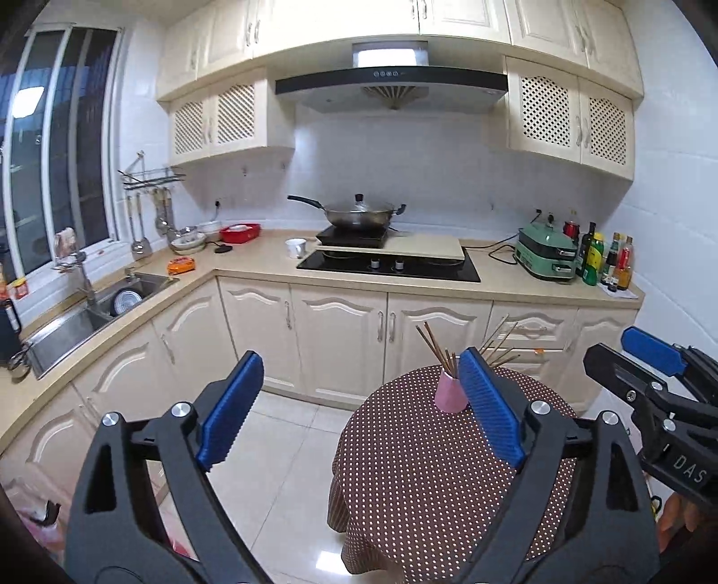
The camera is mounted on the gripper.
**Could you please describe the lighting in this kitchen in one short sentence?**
The kitchen is brightly and fairly evenly lit, while it looks dark outside the window.

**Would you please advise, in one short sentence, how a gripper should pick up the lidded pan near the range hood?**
Grip it firmly by its long handle and keep it level so the lid doesn't slide off, taking care in case it is hot.

**Is the wok seen at (359, 213) or is the small round table seen at (426, 471) the farther one from the camera?**
the wok

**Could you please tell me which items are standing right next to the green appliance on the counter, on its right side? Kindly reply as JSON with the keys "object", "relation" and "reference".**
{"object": "bottles", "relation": "next to", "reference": "green appliance"}

